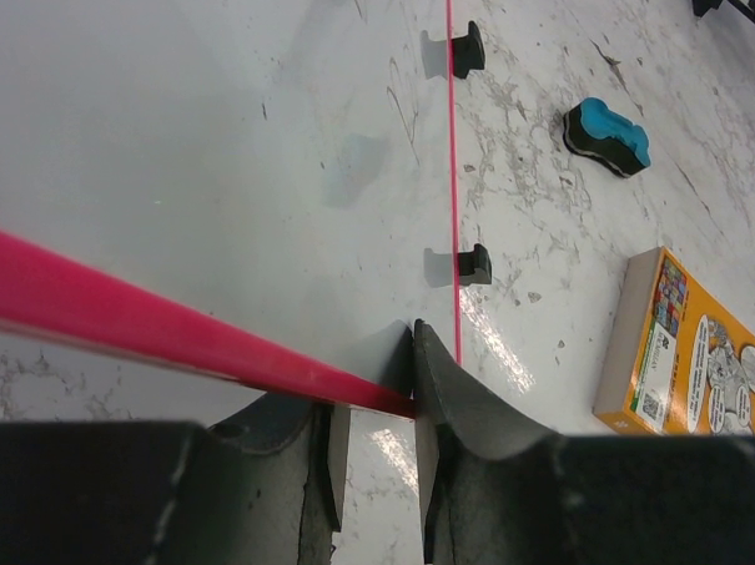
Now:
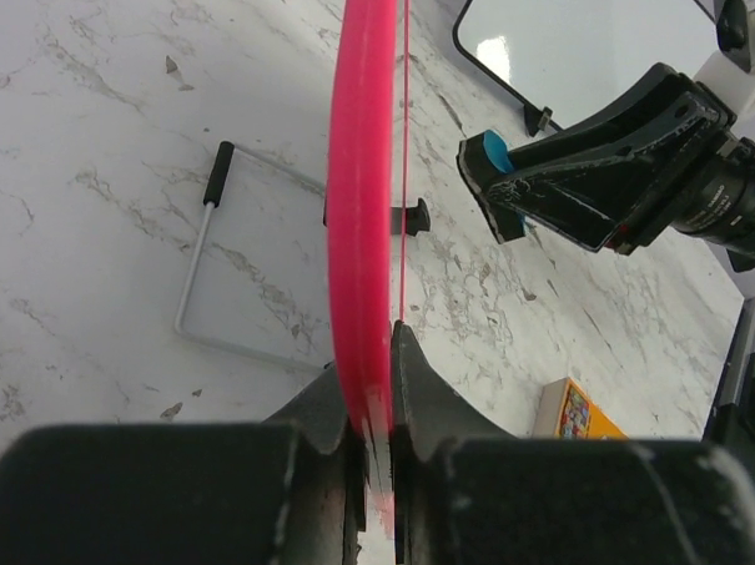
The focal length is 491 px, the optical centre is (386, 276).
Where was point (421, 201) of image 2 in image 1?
[472, 25]
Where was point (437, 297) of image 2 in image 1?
[497, 154]
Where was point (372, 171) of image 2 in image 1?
moved
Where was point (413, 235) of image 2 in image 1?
[463, 76]
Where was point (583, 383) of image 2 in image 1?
[676, 253]
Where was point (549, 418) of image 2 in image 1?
[639, 296]
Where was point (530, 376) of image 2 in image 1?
[613, 246]
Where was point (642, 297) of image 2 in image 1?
[747, 148]
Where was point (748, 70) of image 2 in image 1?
out of view
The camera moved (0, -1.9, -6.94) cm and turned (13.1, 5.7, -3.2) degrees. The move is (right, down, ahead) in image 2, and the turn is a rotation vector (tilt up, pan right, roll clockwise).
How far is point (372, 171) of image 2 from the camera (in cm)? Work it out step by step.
Same point in image 1: it moved, so can't triangulate
Depth: about 5.6 cm
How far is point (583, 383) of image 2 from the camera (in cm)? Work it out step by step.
Same point in image 1: (676, 253)
Lens distortion: small
Corrected for the turn = (676, 253) rotated by (-13.1, -5.7, 3.2) degrees = (616, 379)
Disparity in x = 616 - 583 = 33 px
Pixels from centre = 616 - 386 = 230 px
Depth = (focal length * move right - pixels from centre * move ahead) / disparity = (491 * 0 - 230 * (-6.94)) / 33 = (0 - (-1596.2)) / 33 = 1596.2 / 33 = 48.4 cm
